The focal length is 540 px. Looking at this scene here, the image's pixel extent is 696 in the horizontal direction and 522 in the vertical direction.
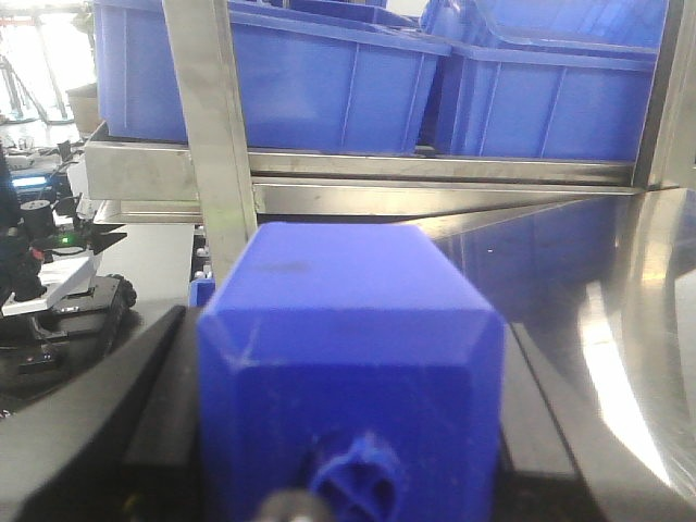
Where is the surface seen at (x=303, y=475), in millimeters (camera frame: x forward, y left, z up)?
(72, 4, -32)

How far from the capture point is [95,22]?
0.599 m

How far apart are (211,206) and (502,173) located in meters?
0.392

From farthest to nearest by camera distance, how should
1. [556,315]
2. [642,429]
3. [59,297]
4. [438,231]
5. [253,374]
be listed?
1. [59,297]
2. [438,231]
3. [556,315]
4. [642,429]
5. [253,374]

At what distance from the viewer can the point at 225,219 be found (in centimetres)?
62.1

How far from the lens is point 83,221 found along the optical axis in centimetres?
112.7

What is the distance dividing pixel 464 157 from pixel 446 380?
69.8 cm

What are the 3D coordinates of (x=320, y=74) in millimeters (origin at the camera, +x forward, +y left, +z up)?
(693, 17, 206)

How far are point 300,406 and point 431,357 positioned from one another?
0.018 metres

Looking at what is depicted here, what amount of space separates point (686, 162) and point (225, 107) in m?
0.622

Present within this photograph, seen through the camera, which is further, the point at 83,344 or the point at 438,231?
the point at 83,344

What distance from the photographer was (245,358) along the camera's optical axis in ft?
0.218

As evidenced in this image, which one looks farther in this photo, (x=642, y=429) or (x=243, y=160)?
(x=243, y=160)

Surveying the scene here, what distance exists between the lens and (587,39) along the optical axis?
0.922 m

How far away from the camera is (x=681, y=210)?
2.264ft

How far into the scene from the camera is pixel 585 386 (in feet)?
1.321

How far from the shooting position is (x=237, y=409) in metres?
0.067

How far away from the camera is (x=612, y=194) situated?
0.750 metres

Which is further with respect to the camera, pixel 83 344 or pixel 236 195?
pixel 83 344

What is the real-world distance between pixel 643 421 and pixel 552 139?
0.481 meters

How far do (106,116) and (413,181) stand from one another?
386 mm

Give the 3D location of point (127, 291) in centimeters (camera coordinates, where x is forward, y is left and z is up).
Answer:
(164.7, 62.5, -17.3)

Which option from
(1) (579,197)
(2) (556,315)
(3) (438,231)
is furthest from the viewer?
(1) (579,197)
